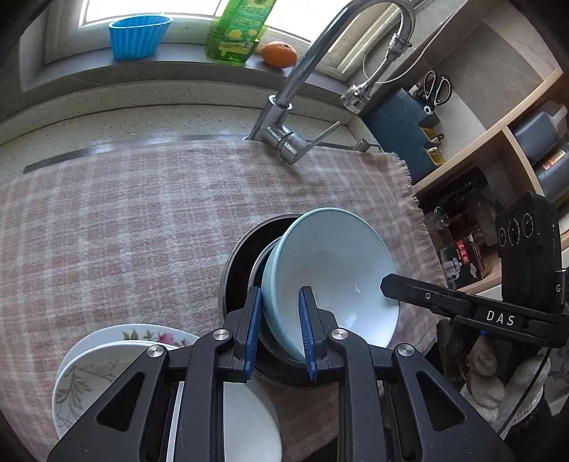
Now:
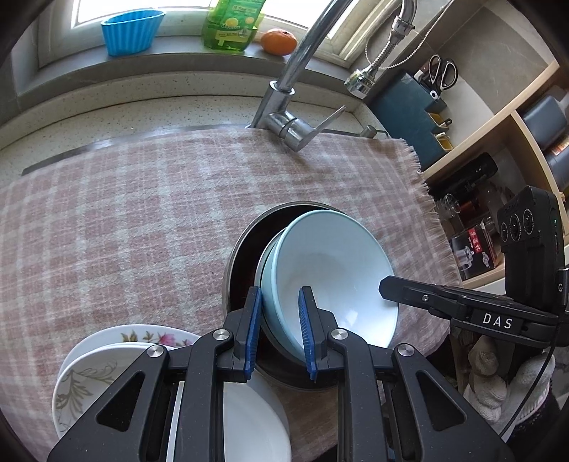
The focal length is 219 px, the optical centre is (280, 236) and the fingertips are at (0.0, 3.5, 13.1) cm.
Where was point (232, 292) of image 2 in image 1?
[228, 296]
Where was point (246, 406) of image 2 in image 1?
[241, 406]
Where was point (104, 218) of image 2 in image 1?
[106, 221]
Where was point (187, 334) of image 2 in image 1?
[186, 334]
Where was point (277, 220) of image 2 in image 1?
[271, 231]
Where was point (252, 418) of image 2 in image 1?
[246, 417]
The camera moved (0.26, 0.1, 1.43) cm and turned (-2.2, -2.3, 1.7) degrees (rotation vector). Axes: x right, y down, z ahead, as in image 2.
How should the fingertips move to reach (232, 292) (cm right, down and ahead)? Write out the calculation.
Same point in image 1: (228, 296)
Lens distortion: small
With the camera's turn undone = (228, 296) rotated by (2.2, 2.3, -1.7) degrees = (239, 288)
Disparity in x = 239 - 232 = 7 px, too small to triangulate
Depth by eye ≈ 13.1 cm
Right of the camera ≈ -3.0 cm
Down from the camera ≈ 3.5 cm
Offset = (right, down, depth) - fingertips = (-3.0, 3.5, 13.1) - (0.0, 3.5, 13.1) = (-3.0, 0.0, 0.0) cm
Between the fingers? maybe
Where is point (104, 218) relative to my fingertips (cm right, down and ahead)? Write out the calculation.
Same point in image 1: (106, 221)
Lens distortion: too large to triangulate
Depth by eye ≈ 16.0 cm
Right of the camera ≈ -17.1 cm
Down from the camera ≈ -1.7 cm
Offset = (right, down, depth) - fingertips = (-17.1, -1.7, 16.0) - (0.0, 3.5, 13.1) = (-17.1, -5.2, 2.9) cm
Between the fingers? no
